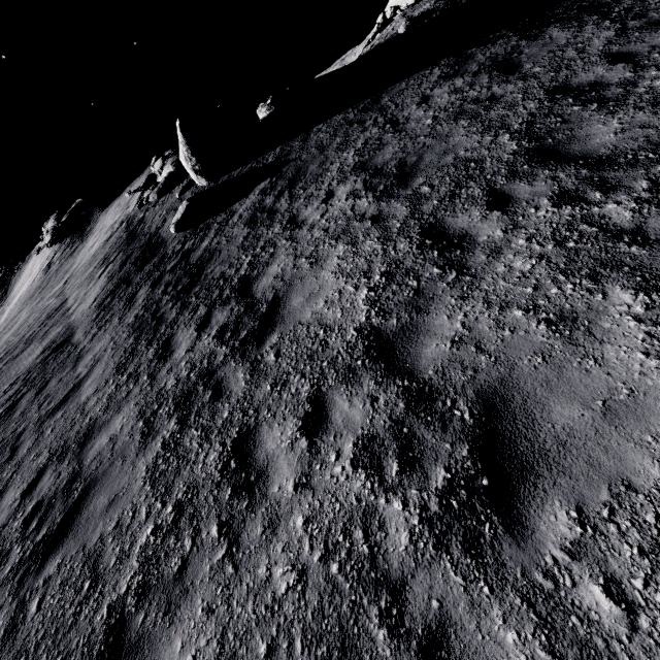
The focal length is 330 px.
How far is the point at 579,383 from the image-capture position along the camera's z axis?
2.75 meters

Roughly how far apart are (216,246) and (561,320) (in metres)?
8.70

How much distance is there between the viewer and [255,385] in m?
4.80

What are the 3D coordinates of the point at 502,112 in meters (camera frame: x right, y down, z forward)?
(3.46, -4.35, 6.62)

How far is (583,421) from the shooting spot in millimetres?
2553

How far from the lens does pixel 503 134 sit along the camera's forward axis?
6062 millimetres

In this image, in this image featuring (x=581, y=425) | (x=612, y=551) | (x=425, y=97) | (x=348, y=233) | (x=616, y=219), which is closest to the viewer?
(x=612, y=551)

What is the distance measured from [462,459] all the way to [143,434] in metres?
4.87

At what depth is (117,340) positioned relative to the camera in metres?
8.59

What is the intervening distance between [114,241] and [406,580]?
59.7 ft

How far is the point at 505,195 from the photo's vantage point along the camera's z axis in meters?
4.91

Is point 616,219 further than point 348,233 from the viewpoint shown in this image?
No

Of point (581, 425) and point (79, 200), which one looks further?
point (79, 200)

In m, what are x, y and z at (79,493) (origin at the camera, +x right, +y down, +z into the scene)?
(-3.87, 2.53, 5.10)

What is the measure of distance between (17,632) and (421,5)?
33.0m

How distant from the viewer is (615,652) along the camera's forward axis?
1771 millimetres

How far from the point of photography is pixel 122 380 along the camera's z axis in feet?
23.2

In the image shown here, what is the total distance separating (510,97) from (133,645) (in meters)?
10.3

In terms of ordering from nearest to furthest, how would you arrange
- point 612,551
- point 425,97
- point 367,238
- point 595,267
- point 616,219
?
point 612,551 < point 595,267 < point 616,219 < point 367,238 < point 425,97

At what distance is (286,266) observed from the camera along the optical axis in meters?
6.79

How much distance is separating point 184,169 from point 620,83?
16.1 metres

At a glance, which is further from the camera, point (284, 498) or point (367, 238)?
point (367, 238)

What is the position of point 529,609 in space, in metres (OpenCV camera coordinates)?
(1.22, 1.72, 2.03)
